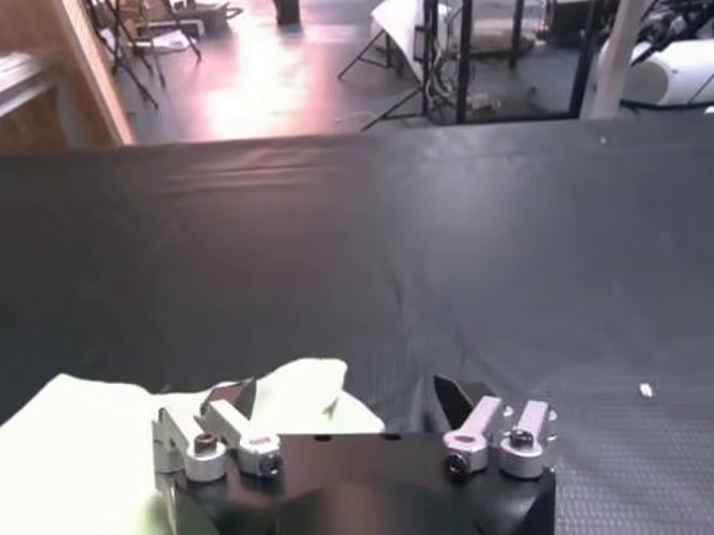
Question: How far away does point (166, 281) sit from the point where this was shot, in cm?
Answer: The depth is 33.0 centimeters.

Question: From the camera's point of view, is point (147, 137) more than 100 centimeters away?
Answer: yes

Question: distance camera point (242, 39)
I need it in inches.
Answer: Close to 169.2 inches.

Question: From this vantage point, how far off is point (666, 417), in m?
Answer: Its depth is about 0.227 meters.

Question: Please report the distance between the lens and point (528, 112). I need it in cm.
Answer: Around 244.9 centimeters.

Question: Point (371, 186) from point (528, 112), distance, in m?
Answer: Around 2.315 meters, point to point.

